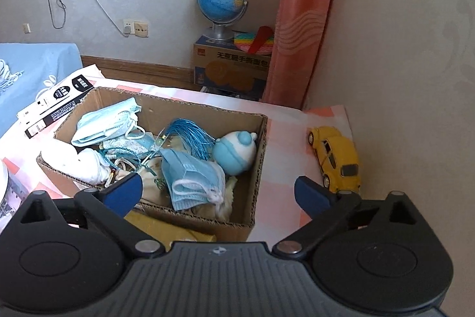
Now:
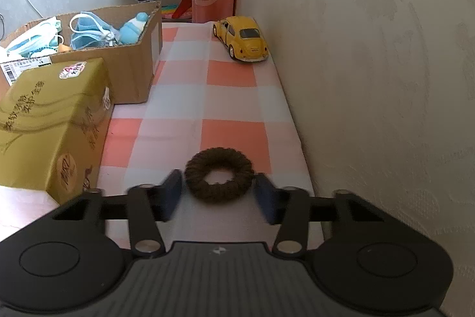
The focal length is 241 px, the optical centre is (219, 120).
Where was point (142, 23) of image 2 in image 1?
[246, 150]
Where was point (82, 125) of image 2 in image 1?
hidden
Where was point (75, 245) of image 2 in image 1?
on the gripper
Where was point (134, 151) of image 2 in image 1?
hidden
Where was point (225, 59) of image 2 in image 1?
hidden
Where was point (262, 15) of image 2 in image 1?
[358, 123]
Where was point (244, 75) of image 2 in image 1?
hidden
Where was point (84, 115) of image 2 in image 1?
hidden
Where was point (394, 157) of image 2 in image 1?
out of view
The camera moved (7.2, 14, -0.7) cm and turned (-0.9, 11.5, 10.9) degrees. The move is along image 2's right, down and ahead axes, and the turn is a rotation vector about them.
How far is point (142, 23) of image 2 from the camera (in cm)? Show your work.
Match in image 1: (246, 150)
Lens distortion: too large to triangulate
Depth by eye ≈ 26.0 cm
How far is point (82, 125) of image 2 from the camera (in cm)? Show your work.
Match in image 1: hidden, so can't triangulate
Depth by eye ≈ 14.3 cm
